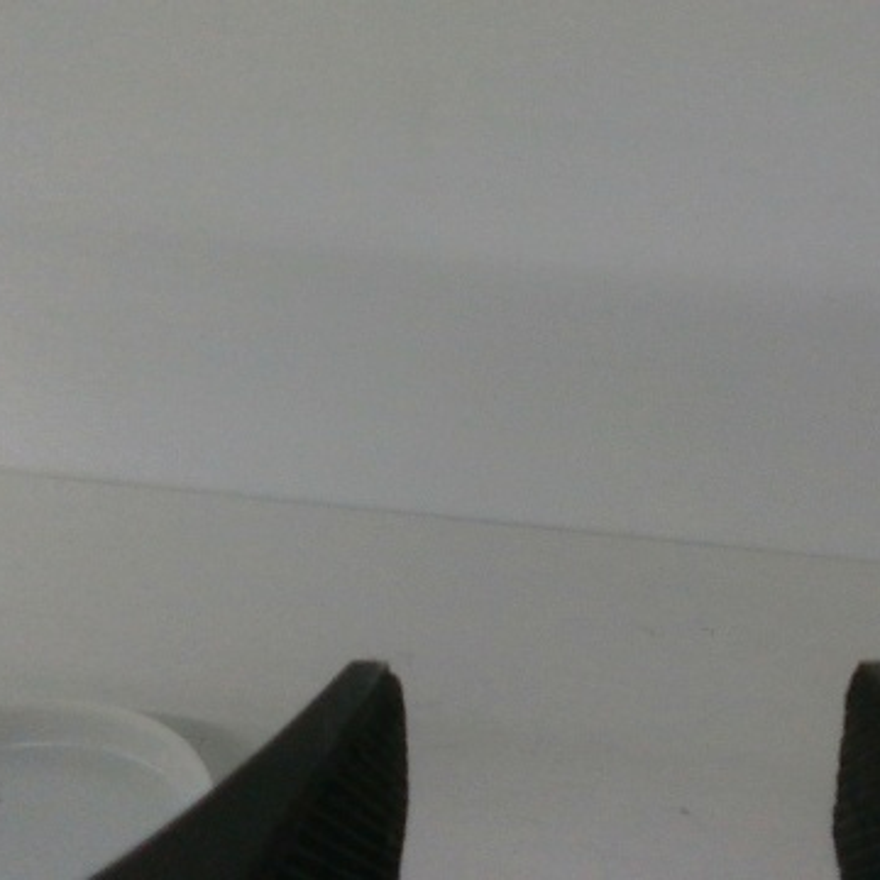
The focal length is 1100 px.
Q1. From the fingertips, how far forward (along the gripper axis) is the white bowl at pixel (11, 781)? Roughly is fine.
A1. approximately 29 cm

Q2. how far left right up down to get on the white bowl at pixel (11, 781)
Roughly is fine.
A2. 25 cm to the left, then 23 cm down

